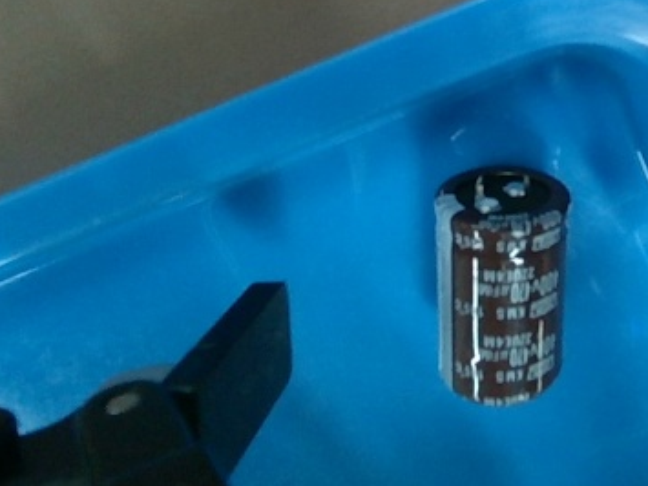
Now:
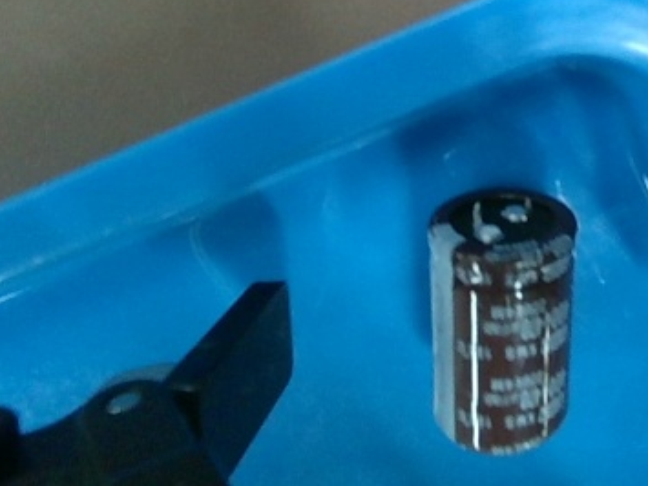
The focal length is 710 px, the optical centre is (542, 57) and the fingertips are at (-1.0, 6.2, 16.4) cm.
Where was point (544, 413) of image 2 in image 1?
[536, 370]
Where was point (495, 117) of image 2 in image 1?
[500, 100]
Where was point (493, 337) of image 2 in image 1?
[486, 298]
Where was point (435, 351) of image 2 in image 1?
[439, 308]
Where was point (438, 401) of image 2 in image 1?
[442, 353]
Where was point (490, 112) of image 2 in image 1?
[495, 95]
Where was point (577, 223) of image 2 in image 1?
[571, 198]
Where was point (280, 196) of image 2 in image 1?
[297, 172]
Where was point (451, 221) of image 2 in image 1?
[456, 193]
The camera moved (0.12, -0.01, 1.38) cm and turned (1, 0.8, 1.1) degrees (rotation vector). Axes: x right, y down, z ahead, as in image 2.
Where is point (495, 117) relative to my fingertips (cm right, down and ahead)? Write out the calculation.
Same point in image 1: (500, 100)
Lens distortion: small
With the camera's turn undone = (500, 100) rotated by (-1, -0.8, -1.1) degrees = (491, 113)
Parallax in x = 491 - 495 = -4 px, too small to triangulate
Depth ≈ 15.4 cm
Right of the camera = (x - centre x) · depth / focal length = (495 - 542) · 15.4 / 710 = -1.0 cm
Down from the camera = (y - centre y) · depth / focal length = (117 - 57) · 15.4 / 710 = 1.3 cm
Offset = (right, down, depth) - fingertips = (-1.0, 1.3, 15.4) - (-1.0, 6.2, 16.4) = (0.0, -4.9, -1.0) cm
If I closed now, would that point be between the fingertips? no
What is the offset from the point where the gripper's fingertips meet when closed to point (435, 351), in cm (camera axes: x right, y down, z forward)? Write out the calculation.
Same point in image 1: (439, 308)
Lens distortion: small
With the camera's turn undone = (439, 308) rotated by (-1, -0.8, -1.1) degrees = (433, 325)
Parallax in y = 325 - 351 = -26 px
Pixels from centre = 325 - 57 = 268 px
Depth = (focal length · move down - pixels from centre · move ahead) / parallax = (710 · (-0.01) - 268 · 1.38) / (-26) = (-7.1 - 369.84) / (-26) = -376.94 / (-26) = 14.5 cm
Right of the camera = (x - centre x) · depth / focal length = (435 - 542) · 14.5 / 710 = -2.2 cm
Down from the camera = (y - centre y) · depth / focal length = (351 - 57) · 14.5 / 710 = 6.0 cm
Offset = (right, down, depth) - fingertips = (-2.2, 6.0, 14.5) - (-1.0, 6.2, 16.4) = (-1.2, -0.2, -1.9) cm
If I closed now, would that point be between the fingertips? yes
